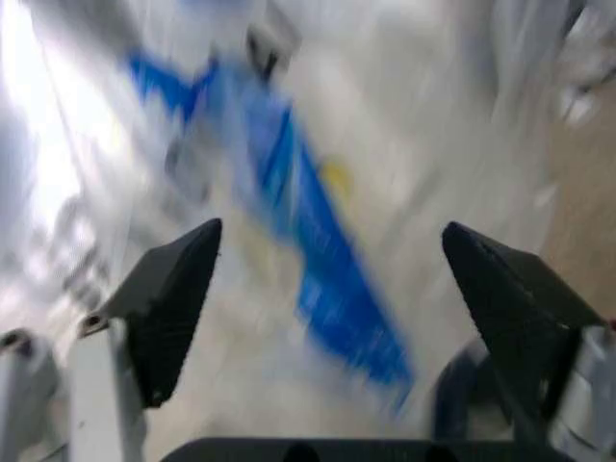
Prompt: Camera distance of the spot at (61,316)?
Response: 18.8 cm.

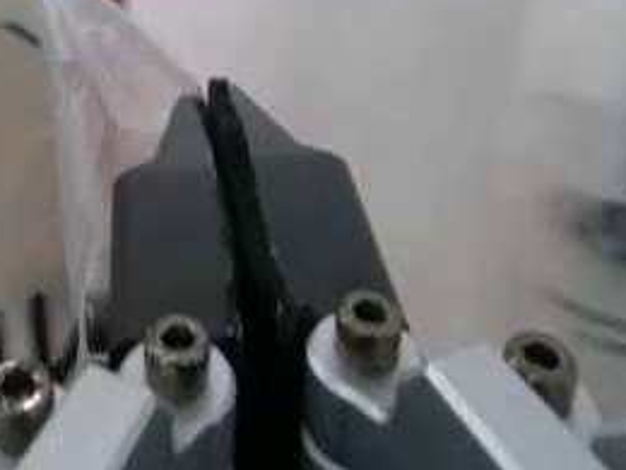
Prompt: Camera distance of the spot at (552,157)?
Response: 34.2 cm.

